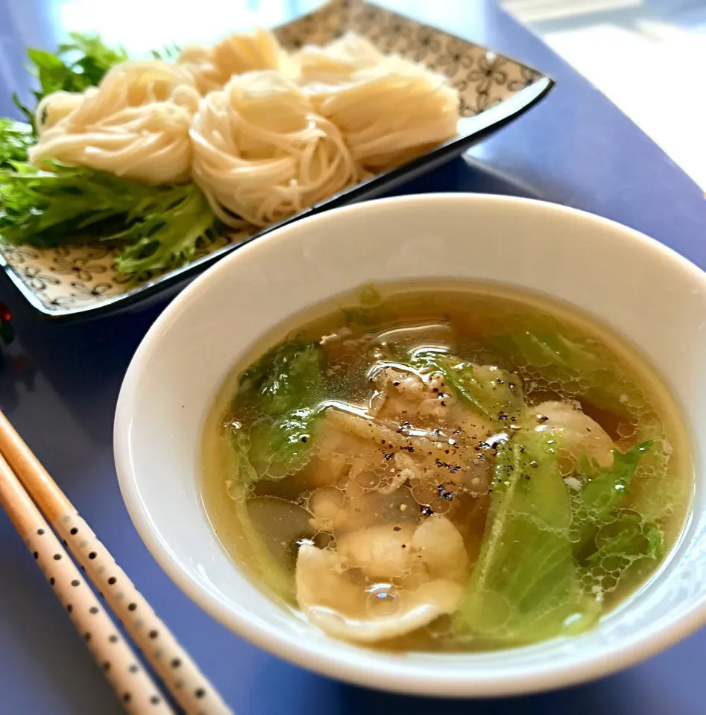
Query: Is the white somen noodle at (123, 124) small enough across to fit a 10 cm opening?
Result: Yes
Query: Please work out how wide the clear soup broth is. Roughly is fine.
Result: 11 cm
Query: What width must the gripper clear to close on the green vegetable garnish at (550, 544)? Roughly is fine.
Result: 3 cm
